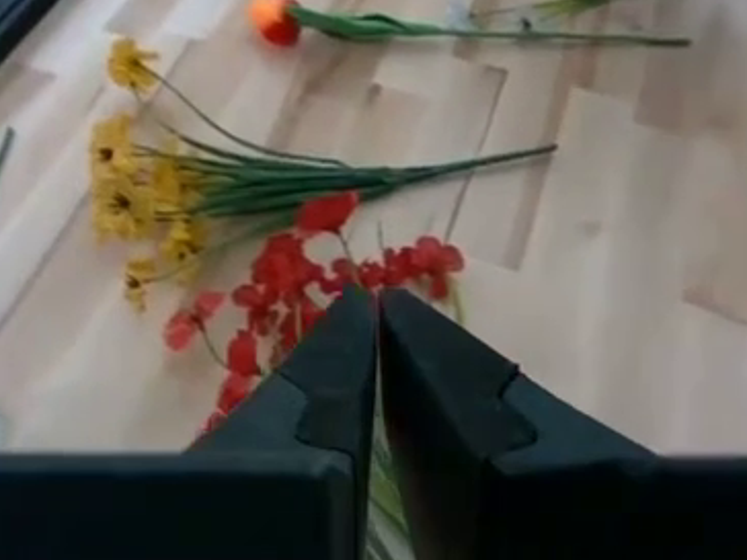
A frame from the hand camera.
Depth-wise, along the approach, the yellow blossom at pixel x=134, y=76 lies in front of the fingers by 13.9 in.
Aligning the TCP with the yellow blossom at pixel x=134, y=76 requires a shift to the left.
